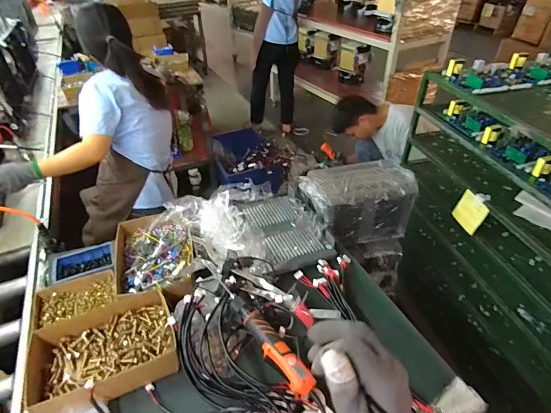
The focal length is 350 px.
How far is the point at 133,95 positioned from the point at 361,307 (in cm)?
101.4

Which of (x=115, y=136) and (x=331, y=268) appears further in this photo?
(x=115, y=136)

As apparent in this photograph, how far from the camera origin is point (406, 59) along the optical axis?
82.40 inches

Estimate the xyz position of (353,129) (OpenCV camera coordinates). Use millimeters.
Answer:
(426, -419, 1882)

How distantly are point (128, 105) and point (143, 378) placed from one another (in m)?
0.901

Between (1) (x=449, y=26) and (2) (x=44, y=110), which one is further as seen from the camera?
(1) (x=449, y=26)

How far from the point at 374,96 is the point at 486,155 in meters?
1.844

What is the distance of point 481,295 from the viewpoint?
3.789 feet

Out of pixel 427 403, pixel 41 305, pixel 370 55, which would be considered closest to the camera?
pixel 427 403

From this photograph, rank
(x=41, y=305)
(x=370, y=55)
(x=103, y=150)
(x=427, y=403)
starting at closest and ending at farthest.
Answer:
(x=427, y=403) → (x=41, y=305) → (x=103, y=150) → (x=370, y=55)

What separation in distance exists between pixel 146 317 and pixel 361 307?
0.505 m

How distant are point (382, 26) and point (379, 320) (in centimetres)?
184.4

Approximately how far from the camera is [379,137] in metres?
1.935

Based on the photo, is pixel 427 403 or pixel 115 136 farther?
pixel 115 136

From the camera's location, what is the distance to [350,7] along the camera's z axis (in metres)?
2.456

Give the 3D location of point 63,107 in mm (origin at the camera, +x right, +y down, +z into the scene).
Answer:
(-1107, -519, 1811)

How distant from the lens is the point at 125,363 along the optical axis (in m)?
0.684

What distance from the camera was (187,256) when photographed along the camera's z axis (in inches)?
35.16

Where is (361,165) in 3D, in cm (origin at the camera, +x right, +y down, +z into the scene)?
(28.7, -13.6, 115.8)

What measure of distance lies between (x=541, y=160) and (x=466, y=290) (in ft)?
1.731

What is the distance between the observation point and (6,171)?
1060mm

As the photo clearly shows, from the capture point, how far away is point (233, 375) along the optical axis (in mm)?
696

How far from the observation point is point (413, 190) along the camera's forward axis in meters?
1.056
